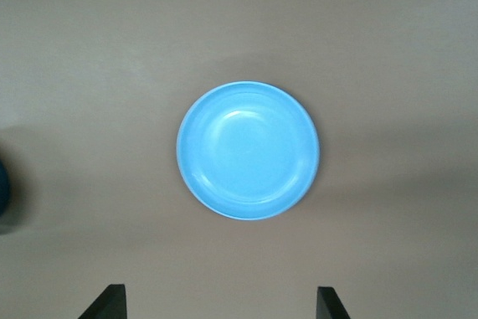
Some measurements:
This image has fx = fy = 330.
Side to side, the width of the blue plate is about 7.9 inches.
